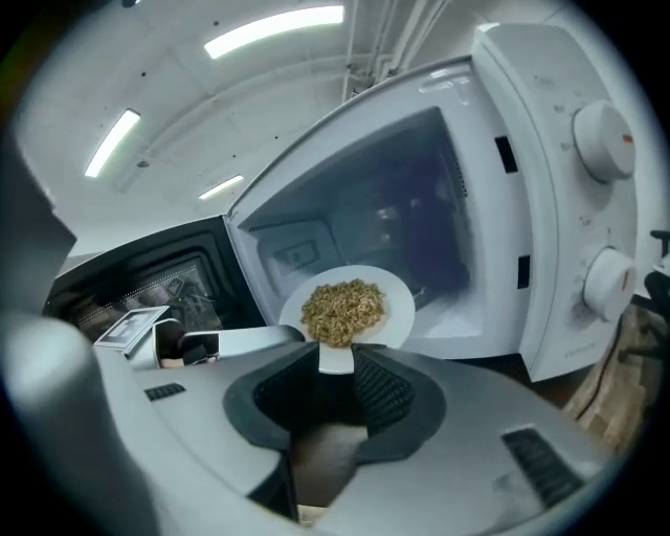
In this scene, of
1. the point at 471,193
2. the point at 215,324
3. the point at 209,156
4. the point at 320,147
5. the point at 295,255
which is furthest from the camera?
the point at 209,156

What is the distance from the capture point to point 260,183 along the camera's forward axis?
165 mm

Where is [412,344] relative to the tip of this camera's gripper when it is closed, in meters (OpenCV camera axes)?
(0.081, 0.025, 0.027)

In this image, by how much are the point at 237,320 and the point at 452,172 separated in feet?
1.084

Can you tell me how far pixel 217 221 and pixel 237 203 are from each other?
1.80 inches

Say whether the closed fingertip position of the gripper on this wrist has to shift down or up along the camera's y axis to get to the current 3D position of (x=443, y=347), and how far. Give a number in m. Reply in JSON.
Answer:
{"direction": "down", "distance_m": 0.022}

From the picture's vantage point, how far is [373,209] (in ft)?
1.203

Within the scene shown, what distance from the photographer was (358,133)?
99mm

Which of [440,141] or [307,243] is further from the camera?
[307,243]

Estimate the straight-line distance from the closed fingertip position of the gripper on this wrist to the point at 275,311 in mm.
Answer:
178

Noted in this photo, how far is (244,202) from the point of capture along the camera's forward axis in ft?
0.629

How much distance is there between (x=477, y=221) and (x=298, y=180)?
0.157 m

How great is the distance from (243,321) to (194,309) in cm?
8.0

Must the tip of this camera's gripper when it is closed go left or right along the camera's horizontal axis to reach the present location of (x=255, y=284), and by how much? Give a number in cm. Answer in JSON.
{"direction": "left", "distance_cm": 12.2}

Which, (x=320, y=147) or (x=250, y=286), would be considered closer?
(x=320, y=147)

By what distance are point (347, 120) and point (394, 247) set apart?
31.7cm

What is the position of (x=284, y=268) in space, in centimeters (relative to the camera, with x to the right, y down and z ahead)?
(-10.9, 0.9, 32.5)

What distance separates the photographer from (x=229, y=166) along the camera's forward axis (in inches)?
118.22

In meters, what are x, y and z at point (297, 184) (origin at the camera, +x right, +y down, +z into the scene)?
(-0.039, -0.082, 0.151)

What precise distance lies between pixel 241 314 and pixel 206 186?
188.77 inches

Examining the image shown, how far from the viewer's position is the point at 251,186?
0.174 meters

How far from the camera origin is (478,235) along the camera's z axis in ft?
0.287

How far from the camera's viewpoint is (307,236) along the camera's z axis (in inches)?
15.33

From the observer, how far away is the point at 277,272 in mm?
306

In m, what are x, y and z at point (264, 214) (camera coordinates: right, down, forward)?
(-0.104, -0.073, 0.212)

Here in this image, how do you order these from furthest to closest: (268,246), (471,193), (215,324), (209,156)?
(209,156)
(268,246)
(215,324)
(471,193)

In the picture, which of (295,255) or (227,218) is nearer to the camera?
(227,218)
